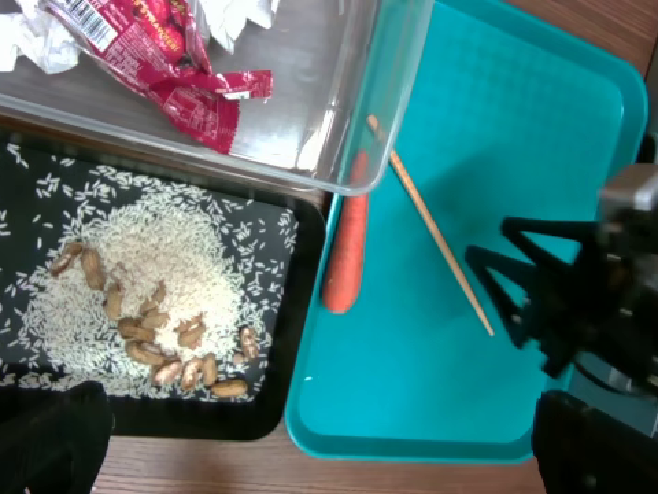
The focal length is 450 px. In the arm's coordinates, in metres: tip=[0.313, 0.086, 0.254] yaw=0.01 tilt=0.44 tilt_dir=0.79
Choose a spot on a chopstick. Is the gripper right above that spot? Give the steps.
Chopstick: pixel (372, 118)
Going straight down, the gripper lands at: (212, 243)
Error right in the image ≈ 0.103 m
Error up in the image ≈ 0.090 m
Image right, in the arm's axes = (cos(yaw), sin(yaw)) = (cos(0.01), sin(0.01)) = (1.000, 0.010)
Image up, in the arm's axes = (-sin(yaw), cos(yaw)) = (-0.010, 1.000)
Move = error right × image right + error up × image up = 0.103 × (1.000, 0.010) + 0.090 × (-0.010, 1.000) = (0.102, 0.091) m
Goal = tip + move = (0.313, 0.086) + (0.102, 0.091) = (0.415, 0.177) m
Length of the move = √(0.102² + 0.091²) = 0.137 m
Lined up (within 0.02 m)? 0.137 ≥ 0.02, so no
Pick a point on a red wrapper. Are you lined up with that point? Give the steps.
Red wrapper: pixel (140, 34)
Going straight down, the gripper lands at: (212, 243)
Error right in the image ≈ -0.044 m
Error up in the image ≈ 0.134 m
Image right, in the arm's axes = (cos(yaw), sin(yaw)) = (cos(0.01), sin(0.01)) = (1.000, 0.010)
Image up, in the arm's axes = (-sin(yaw), cos(yaw)) = (-0.010, 1.000)
Move = error right × image right + error up × image up = -0.044 × (1.000, 0.010) + 0.134 × (-0.010, 1.000) = (-0.045, 0.134) m
Goal = tip + move = (0.313, 0.086) + (-0.045, 0.134) = (0.268, 0.220) m
Length of the move = √((-0.045)² + 0.134²) = 0.141 m
Lined up (within 0.02 m)? 0.141 ≥ 0.02, so no
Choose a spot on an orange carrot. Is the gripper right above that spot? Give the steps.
Orange carrot: pixel (342, 286)
Going straight down, the gripper lands at: (212, 243)
Error right in the image ≈ 0.096 m
Error up in the image ≈ -0.034 m
Image right, in the arm's axes = (cos(yaw), sin(yaw)) = (cos(0.01), sin(0.01)) = (1.000, 0.010)
Image up, in the arm's axes = (-sin(yaw), cos(yaw)) = (-0.010, 1.000)
Move = error right × image right + error up × image up = 0.096 × (1.000, 0.010) + (-0.034) × (-0.010, 1.000) = (0.096, -0.033) m
Goal = tip + move = (0.313, 0.086) + (0.096, -0.033) = (0.409, 0.053) m
Length of the move = √(0.096² + (-0.033)²) = 0.102 m
Lined up (within 0.02 m)? 0.102 ≥ 0.02, so no
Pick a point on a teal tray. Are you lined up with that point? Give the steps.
Teal tray: pixel (418, 390)
Going straight down, the gripper lands at: (212, 243)
Error right in the image ≈ 0.185 m
Error up in the image ≈ -0.147 m
Image right, in the arm's axes = (cos(yaw), sin(yaw)) = (cos(0.01), sin(0.01)) = (1.000, 0.010)
Image up, in the arm's axes = (-sin(yaw), cos(yaw)) = (-0.010, 1.000)
Move = error right × image right + error up × image up = 0.185 × (1.000, 0.010) + (-0.147) × (-0.010, 1.000) = (0.186, -0.145) m
Goal = tip + move = (0.313, 0.086) + (0.186, -0.145) = (0.499, -0.059) m
Length of the move = √(0.186² + (-0.145)²) = 0.236 m
Lined up (within 0.02 m)? 0.236 ≥ 0.02, so no
